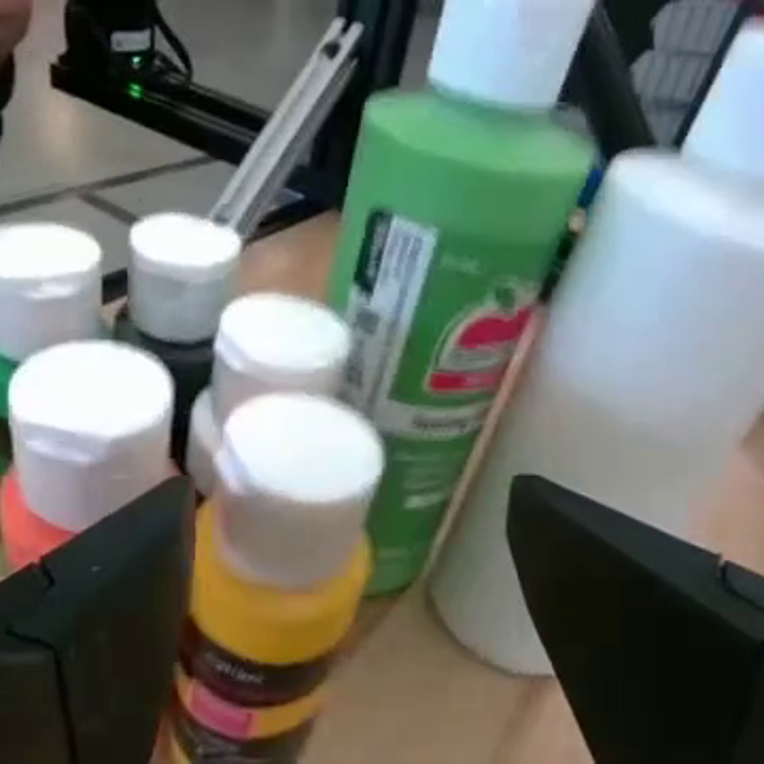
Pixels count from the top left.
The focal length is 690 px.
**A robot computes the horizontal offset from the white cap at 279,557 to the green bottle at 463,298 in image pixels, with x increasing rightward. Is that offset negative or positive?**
positive

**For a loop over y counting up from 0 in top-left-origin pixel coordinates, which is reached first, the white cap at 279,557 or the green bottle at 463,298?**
the green bottle

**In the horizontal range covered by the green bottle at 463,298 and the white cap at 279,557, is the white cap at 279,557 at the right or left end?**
left

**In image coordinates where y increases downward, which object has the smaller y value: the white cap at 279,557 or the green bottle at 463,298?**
the green bottle

